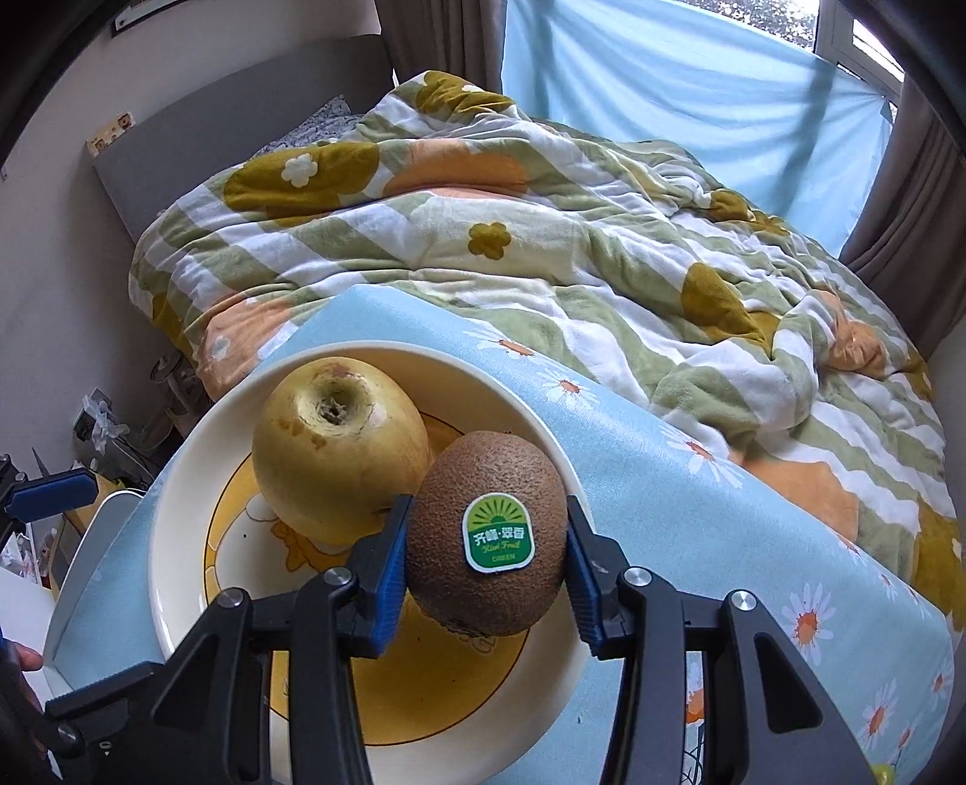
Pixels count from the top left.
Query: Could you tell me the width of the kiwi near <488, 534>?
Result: Around 4.3 centimeters.
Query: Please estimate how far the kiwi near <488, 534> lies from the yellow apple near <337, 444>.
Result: Around 5.5 centimeters.
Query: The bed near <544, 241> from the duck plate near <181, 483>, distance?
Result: Around 52.3 centimeters.
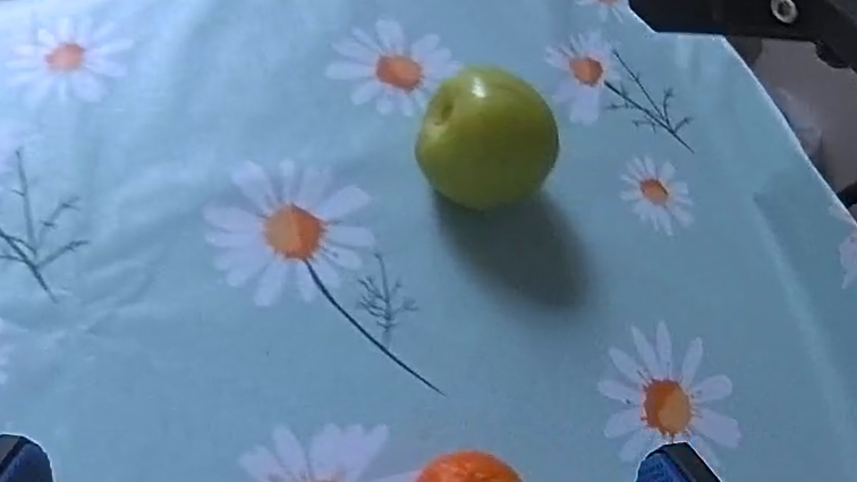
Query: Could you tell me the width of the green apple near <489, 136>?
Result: Around 5.2 centimeters.
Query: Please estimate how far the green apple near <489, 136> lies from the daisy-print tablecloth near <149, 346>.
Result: Around 13.6 centimeters.
